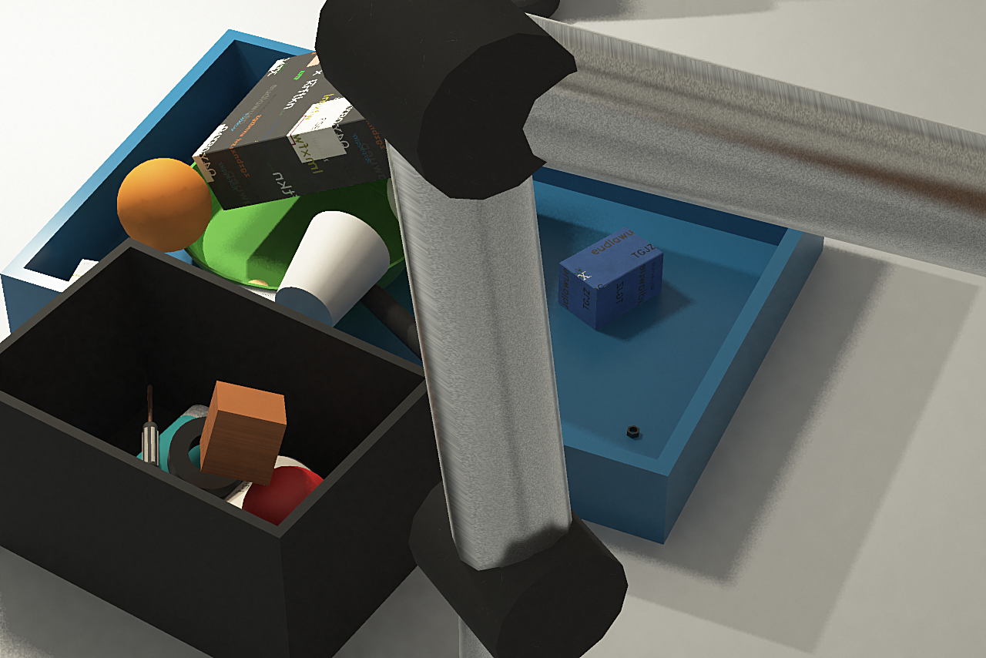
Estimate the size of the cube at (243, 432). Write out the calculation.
Real span ≈ 6.9 cm
Endpoints: (233, 478), (253, 388)
Apparent span = √((253 − 233)² + (478 − 388)²) = 92 px
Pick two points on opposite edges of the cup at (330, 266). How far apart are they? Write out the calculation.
Real span ≈ 6.9 cm
Endpoints: (297, 250), (371, 286)
Apparent span = √((371 − 297)² + (286 − 250)²) = 82 px
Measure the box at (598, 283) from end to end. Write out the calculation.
Real span ≈ 9.6 cm
Endpoints: (562, 304), (658, 249)
Apparent span = √((658 − 562)² + (304 − 249)²) = 111 px
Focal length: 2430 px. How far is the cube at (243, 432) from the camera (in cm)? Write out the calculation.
Depth = focal length × real span ÷ apparent span = 2430 × 6.9 ÷ 92 = 182.2 cm
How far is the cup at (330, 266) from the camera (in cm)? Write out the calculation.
Depth = focal length × real span ÷ apparent span = 2430 × 6.9 ÷ 82 = 204.5 cm
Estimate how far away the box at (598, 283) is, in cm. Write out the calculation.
Depth = focal length × real span ÷ apparent span = 2430 × 9.6 ÷ 111 = 210.2 cm
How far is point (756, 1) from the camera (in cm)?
249.1
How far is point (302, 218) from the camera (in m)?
2.21
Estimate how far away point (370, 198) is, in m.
2.23
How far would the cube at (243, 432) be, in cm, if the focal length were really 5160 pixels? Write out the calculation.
Depth = focal length × real span ÷ apparent span = 5160 × 6.9 ÷ 92 = 387.0 cm
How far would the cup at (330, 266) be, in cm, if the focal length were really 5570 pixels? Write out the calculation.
Depth = focal length × real span ÷ apparent span = 5570 × 6.9 ÷ 82 = 468.7 cm
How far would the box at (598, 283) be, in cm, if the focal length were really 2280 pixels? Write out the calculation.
Depth = focal length × real span ÷ apparent span = 2280 × 9.6 ÷ 111 = 197.2 cm
